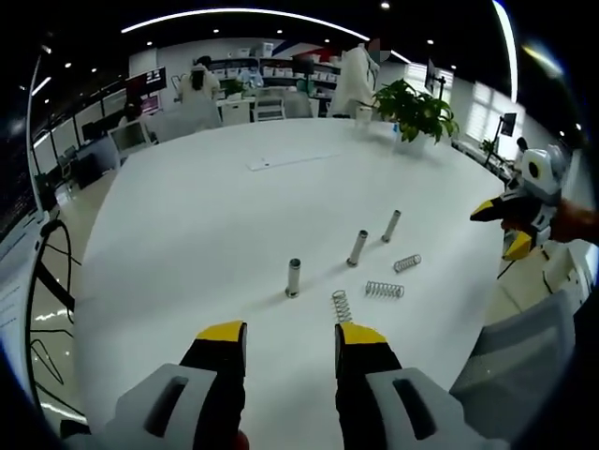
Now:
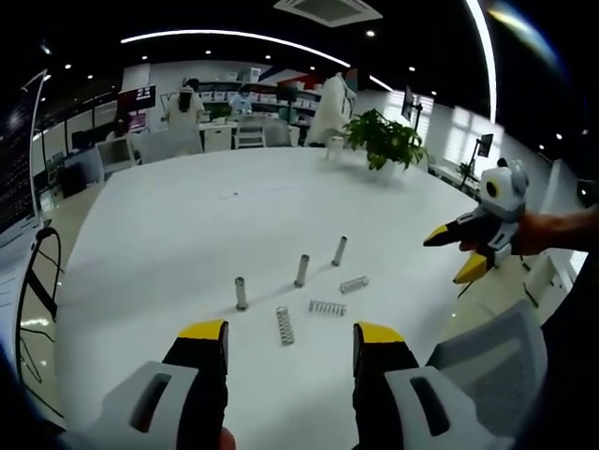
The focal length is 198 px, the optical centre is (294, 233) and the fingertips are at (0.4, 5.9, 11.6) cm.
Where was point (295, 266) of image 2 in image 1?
[347, 243]
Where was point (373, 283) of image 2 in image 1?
[424, 261]
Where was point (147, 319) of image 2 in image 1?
[177, 313]
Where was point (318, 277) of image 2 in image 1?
[370, 255]
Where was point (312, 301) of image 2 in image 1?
[369, 282]
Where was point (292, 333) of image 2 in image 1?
[350, 319]
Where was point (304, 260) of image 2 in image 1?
[362, 236]
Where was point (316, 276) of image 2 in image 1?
[368, 253]
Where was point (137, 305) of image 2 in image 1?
[163, 297]
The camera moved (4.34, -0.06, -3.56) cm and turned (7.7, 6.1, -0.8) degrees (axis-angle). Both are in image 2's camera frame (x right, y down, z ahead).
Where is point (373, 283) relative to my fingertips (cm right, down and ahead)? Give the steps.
Same point in image 1: (424, 261)
Lens distortion: too large to triangulate
Depth ~ 32.3 cm
Right of the camera ~ 14.0 cm
Down from the camera ~ 8.8 cm
From the fingertips = (right, down, depth) - fingertips = (14.0, 8.8, 32.3) - (0.4, 5.9, 11.6) = (13.6, 2.9, 20.7) cm
Is that point where the fingertips would close? no
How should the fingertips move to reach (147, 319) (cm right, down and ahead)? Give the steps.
Same point in image 1: (177, 313)
Lens distortion: too large to triangulate
Depth ~ 20.1 cm
Right of the camera ~ -20.5 cm
Down from the camera ~ 11.9 cm
From the fingertips = (right, down, depth) - fingertips = (-20.5, 11.9, 20.1) - (0.4, 5.9, 11.6) = (-20.9, 6.0, 8.5) cm
Is that point where the fingertips would close? no
